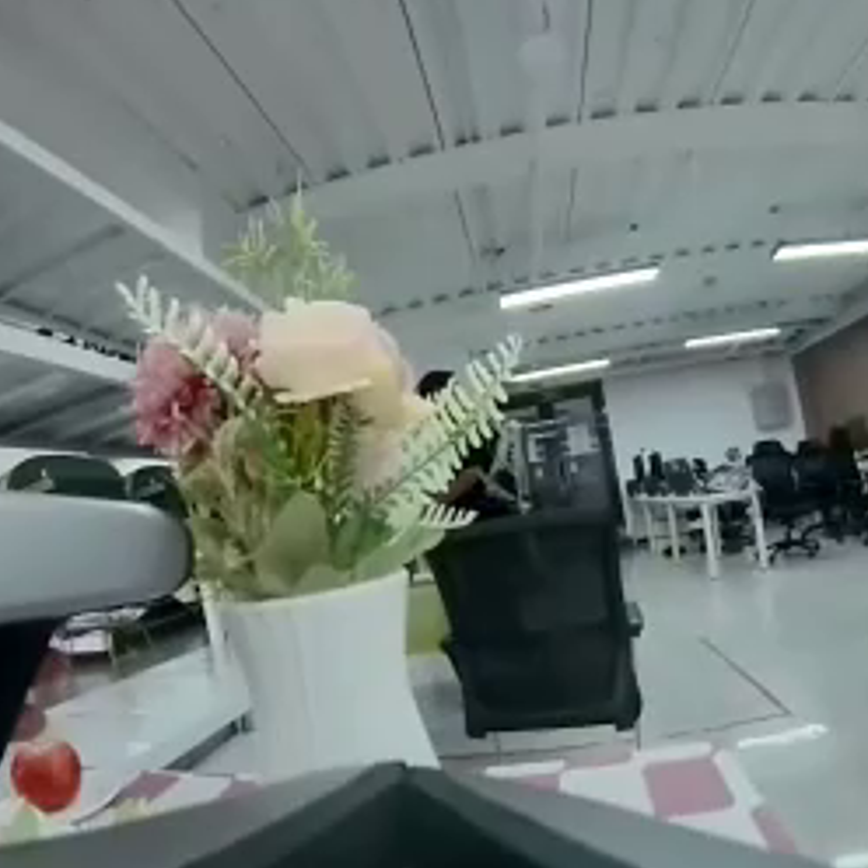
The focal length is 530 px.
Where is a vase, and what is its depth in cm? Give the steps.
Location: (320, 673)
Edge pixels: (248, 694), (407, 669)
Apparent size = sqrt((407 - 248)^2 + (694 - 669)^2) = 161 px
True size: about 6.0 cm
Depth = focal length * true size / apparent size = 530 * 6.0 / 161 = 19.8 cm
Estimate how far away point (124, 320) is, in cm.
163.3
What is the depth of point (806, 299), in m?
4.55
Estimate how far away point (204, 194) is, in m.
2.38
